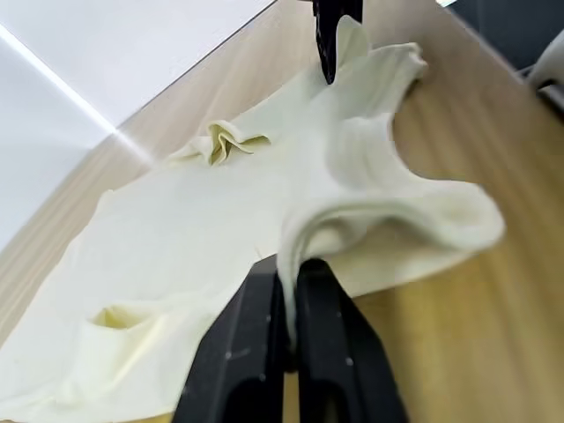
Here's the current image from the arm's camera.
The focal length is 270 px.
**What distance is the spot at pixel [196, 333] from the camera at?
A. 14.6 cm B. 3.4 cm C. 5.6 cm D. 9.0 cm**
A

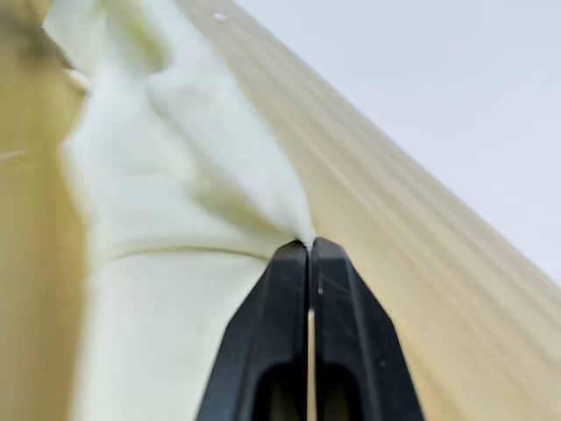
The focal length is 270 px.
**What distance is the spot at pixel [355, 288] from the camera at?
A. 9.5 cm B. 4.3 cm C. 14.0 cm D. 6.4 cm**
D

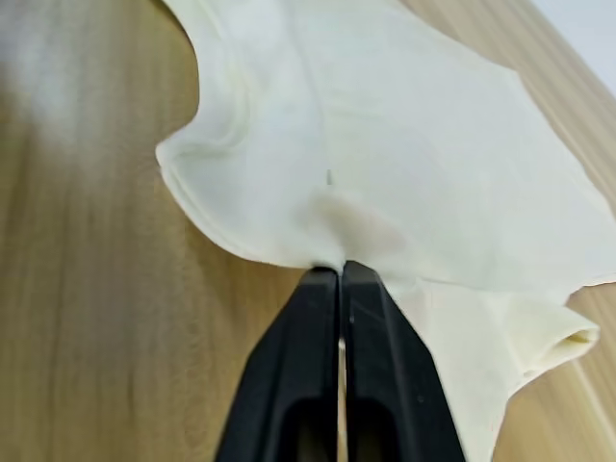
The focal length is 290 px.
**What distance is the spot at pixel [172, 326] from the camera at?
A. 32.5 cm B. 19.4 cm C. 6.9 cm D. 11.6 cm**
D

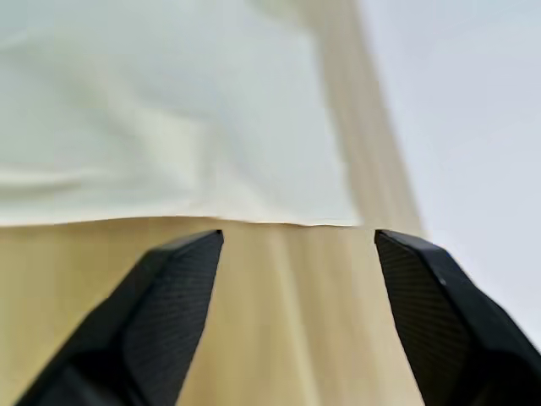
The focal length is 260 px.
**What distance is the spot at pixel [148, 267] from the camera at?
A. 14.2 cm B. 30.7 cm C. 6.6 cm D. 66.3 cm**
C

